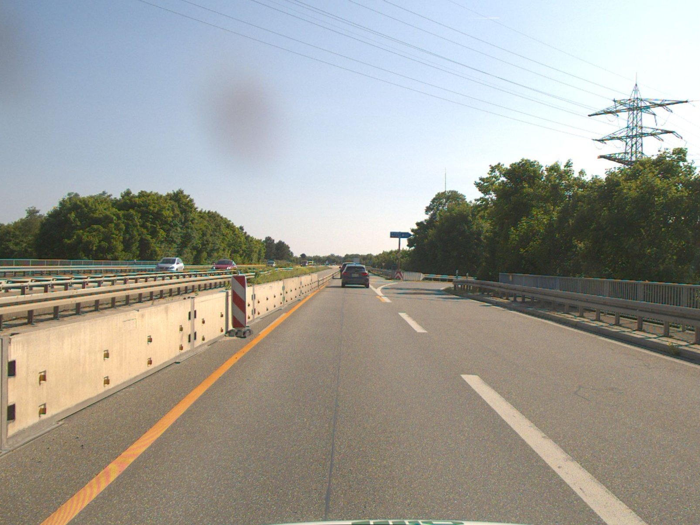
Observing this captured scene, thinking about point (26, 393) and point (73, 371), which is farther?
point (73, 371)

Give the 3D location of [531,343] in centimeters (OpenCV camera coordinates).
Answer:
(354, 150, 1370)

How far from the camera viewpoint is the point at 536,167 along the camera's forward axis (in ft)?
141

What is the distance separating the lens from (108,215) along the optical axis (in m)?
75.2

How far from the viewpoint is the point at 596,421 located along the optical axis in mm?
6923

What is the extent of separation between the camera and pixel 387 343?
524 inches

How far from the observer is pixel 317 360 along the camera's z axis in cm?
1094

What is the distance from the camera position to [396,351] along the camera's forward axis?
39.6ft

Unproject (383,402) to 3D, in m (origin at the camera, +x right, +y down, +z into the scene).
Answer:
(0.36, 1.46, 7.74)

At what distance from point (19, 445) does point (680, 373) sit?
8357mm

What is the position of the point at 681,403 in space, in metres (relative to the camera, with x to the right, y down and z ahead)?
(3.70, 1.50, 7.80)

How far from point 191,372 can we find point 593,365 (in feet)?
19.5

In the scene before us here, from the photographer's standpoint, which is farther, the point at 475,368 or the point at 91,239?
the point at 91,239

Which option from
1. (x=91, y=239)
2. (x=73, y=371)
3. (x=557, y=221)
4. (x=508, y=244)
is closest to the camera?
(x=73, y=371)

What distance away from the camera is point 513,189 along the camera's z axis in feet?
138

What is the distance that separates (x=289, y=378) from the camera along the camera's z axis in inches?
369

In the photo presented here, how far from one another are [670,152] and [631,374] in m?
21.1

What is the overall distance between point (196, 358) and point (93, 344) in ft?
12.2

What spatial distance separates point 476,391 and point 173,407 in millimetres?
3499

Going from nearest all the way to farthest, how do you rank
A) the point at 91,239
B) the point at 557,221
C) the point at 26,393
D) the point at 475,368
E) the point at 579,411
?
the point at 26,393
the point at 579,411
the point at 475,368
the point at 557,221
the point at 91,239

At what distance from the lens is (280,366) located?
1023cm

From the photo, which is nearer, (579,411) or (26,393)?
(26,393)

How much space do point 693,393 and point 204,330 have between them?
7678mm
